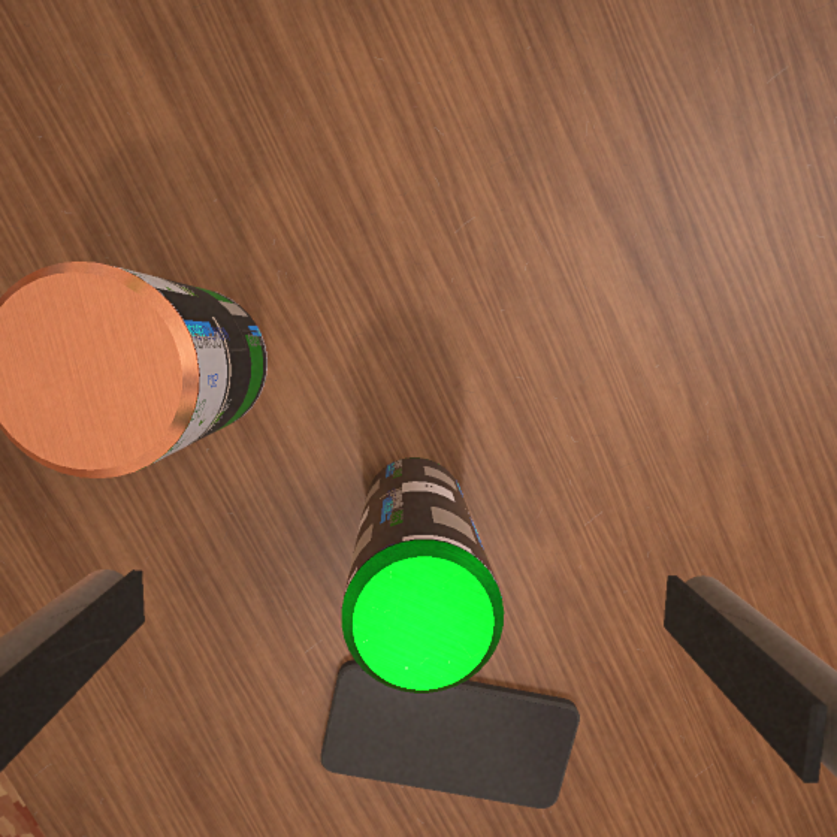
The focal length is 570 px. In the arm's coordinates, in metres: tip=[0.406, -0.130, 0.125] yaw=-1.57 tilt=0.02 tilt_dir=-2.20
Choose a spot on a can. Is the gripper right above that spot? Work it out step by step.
Can: at (420, 583)
Where the gripper would land: (403, 432)
Error right in the picture ≈ 0.005 m
Error up in the picture ≈ -0.025 m
Picture right, in the arm's axes = (cos(yaw), sin(yaw)) = (cos(-1.57), sin(-1.57)) = (0.001, -1.000)
Picture up, in the arm's axes = (-sin(yaw), cos(yaw)) = (1.000, 0.001)
Move = error right × picture right + error up × picture up = 0.005 × (0.001, -1.000) + (-0.025) × (1.000, 0.001) = (-0.025, -0.005) m
Goal = tip + move = (0.406, -0.130) + (-0.025, -0.005) = (0.381, -0.135) m
Distance to move = √((-0.025)² + (-0.005)²) = 0.025 m
Lined up (within 0.02 m)? 0.025 ≥ 0.02, so no
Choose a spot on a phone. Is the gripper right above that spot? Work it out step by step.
Phone: at (452, 739)
Where the gripper would land: (403, 432)
Error right in the picture ≈ 0.030 m
Error up in the picture ≈ -0.176 m
Picture right, in the arm's axes = (cos(yaw), sin(yaw)) = (cos(-1.57), sin(-1.57)) = (0.001, -1.000)
Picture up, in the arm's axes = (-sin(yaw), cos(yaw)) = (1.000, 0.001)
Move = error right × picture right + error up × picture up = 0.030 × (0.001, -1.000) + (-0.176) × (1.000, 0.001) = (-0.176, -0.030) m
Goal = tip + move = (0.406, -0.130) + (-0.176, -0.030) = (0.230, -0.160) m
Distance to move = √((-0.176)² + (-0.030)²) = 0.179 m
Lined up (within 0.02 m)? 0.179 ≥ 0.02, so no
